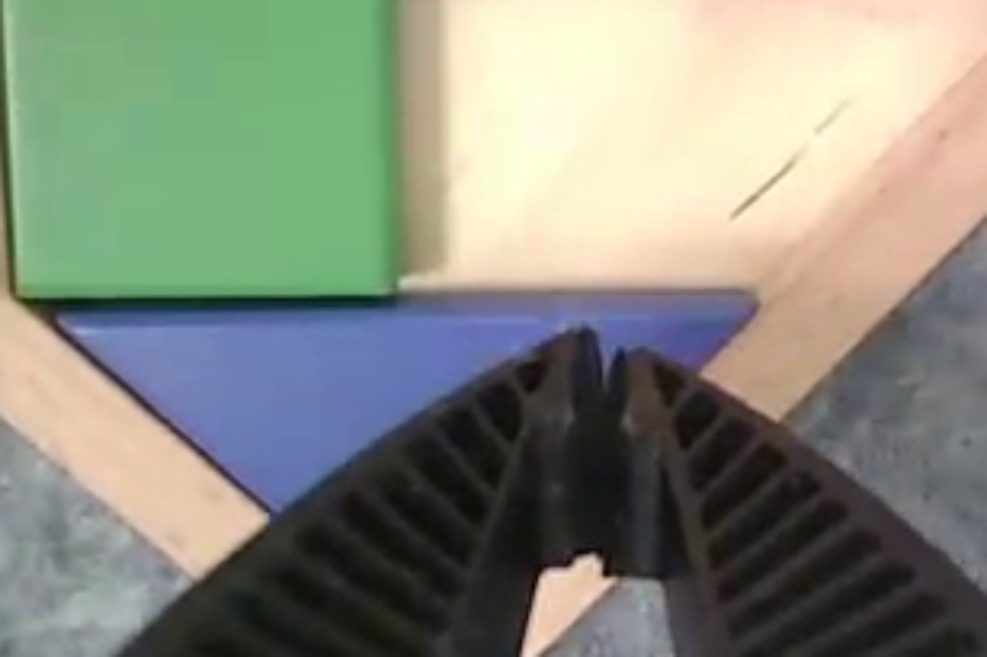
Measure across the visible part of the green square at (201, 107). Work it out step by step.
True size ~ 3.6 cm
Endpoints: (3, 111), (394, 105)
Size in pixels = sqrt((394 - 3)**2 + (111 - 105)**2) = 391 px
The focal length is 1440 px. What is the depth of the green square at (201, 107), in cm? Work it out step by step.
Depth = focal length * true size / size in pixels = 1440 * 3.6 / 391 = 13.3 cm
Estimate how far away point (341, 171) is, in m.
0.14
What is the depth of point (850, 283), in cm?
14.6
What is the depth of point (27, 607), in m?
0.15
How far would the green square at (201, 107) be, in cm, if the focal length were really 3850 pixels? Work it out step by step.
Depth = focal length * true size / size in pixels = 3850 * 3.6 / 391 = 35.4 cm
